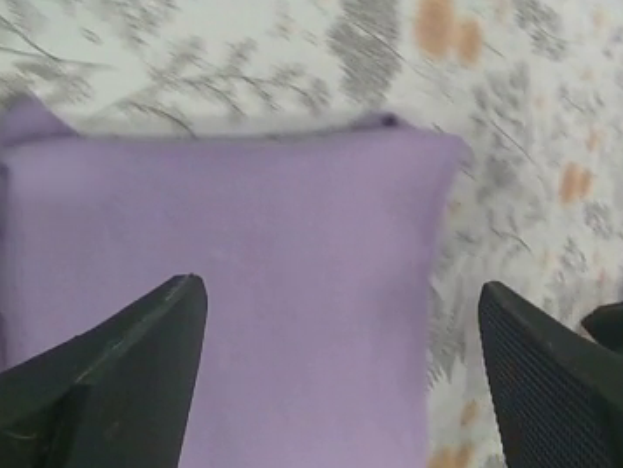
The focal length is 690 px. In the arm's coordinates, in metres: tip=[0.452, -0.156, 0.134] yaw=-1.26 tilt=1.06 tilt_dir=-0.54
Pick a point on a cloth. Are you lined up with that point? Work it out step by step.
Cloth: pixel (308, 233)
Where the gripper would land if lowered vertically: (71, 213)
Error right in the picture ≈ 0.105 m
Error up in the picture ≈ -0.032 m
Picture right, in the arm's axes = (cos(yaw), sin(yaw)) = (cos(-1.26), sin(-1.26)) = (0.306, -0.952)
Picture up, in the arm's axes = (-sin(yaw), cos(yaw)) = (0.952, 0.306)
Move = error right * picture right + error up * picture up = 0.105 * (0.306, -0.952) + (-0.032) * (0.952, 0.306) = (0.002, -0.110) m
Target = tip + move = (0.452, -0.156) + (0.002, -0.110) = (0.454, -0.266) m
Length of the move = sqrt(0.002^2 + (-0.110)^2) = 0.110 m
Lined up (within 0.02 m)? 0.110 >= 0.02, so no
